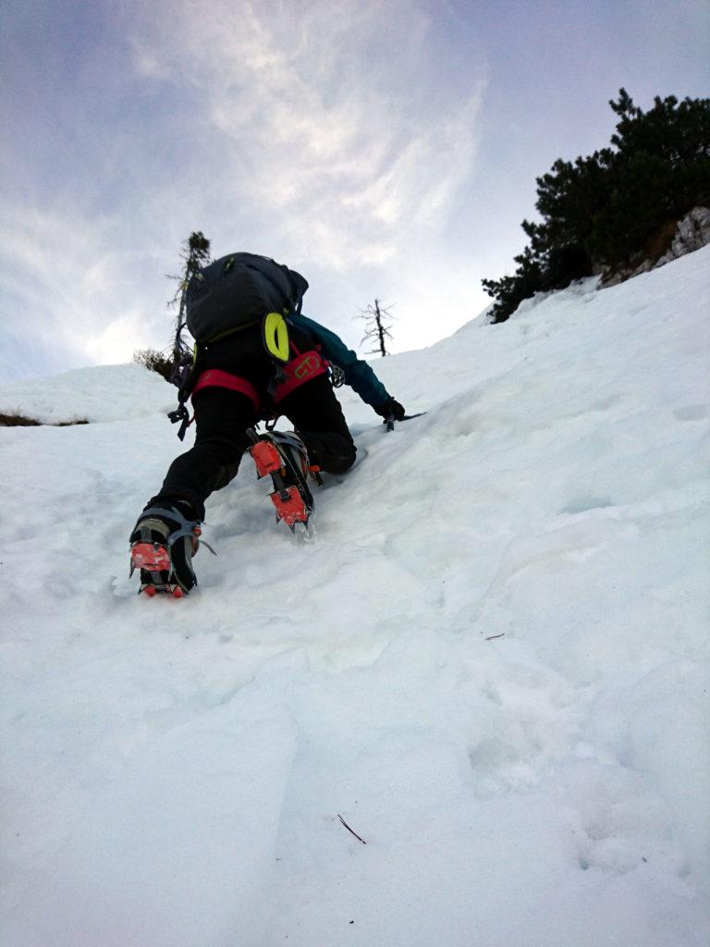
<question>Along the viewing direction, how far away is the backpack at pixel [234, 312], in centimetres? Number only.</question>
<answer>155.1</answer>
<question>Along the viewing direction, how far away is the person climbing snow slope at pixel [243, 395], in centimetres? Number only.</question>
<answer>154.6</answer>
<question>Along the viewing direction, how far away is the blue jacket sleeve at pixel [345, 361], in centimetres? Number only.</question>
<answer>185.4</answer>
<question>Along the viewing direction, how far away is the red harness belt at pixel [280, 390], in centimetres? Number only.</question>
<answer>168.7</answer>
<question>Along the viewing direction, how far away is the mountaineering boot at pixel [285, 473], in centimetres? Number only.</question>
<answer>144.7</answer>
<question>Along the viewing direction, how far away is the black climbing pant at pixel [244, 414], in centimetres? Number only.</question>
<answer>153.8</answer>
